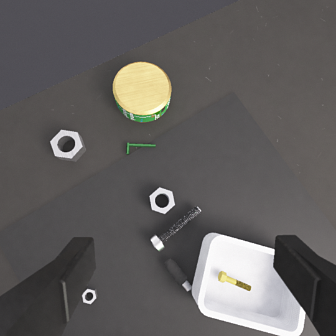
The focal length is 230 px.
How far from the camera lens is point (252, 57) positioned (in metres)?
0.400

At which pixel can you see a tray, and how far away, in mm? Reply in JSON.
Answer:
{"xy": [239, 302], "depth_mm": 316}

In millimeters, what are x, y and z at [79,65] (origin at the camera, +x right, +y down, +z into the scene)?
(-423, -489, 1114)

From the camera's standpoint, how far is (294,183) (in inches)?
14.14

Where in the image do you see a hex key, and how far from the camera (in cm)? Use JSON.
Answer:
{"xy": [138, 145], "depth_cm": 34.7}

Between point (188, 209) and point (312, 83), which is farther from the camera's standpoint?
point (312, 83)

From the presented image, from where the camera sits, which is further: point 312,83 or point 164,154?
point 312,83

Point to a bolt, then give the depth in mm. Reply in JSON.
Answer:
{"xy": [173, 228], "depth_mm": 317}

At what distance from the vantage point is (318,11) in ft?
1.413

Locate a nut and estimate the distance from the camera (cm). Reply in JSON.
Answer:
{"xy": [162, 192], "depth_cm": 32.3}

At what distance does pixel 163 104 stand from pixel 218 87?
112 mm

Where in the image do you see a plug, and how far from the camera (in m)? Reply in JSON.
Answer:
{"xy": [177, 274], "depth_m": 0.306}

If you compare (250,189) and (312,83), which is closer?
(250,189)

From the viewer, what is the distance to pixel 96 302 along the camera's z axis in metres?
0.306

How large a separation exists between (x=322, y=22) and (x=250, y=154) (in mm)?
299

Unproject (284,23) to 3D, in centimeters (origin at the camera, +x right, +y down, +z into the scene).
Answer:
(21.1, -26.1, 41.9)

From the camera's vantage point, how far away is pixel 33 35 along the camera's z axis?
44.31 inches

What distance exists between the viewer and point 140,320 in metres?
0.306

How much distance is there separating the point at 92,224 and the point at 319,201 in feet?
1.128

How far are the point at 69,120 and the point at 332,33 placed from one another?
19.34 inches

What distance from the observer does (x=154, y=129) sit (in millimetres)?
360

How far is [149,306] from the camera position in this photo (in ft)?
1.016
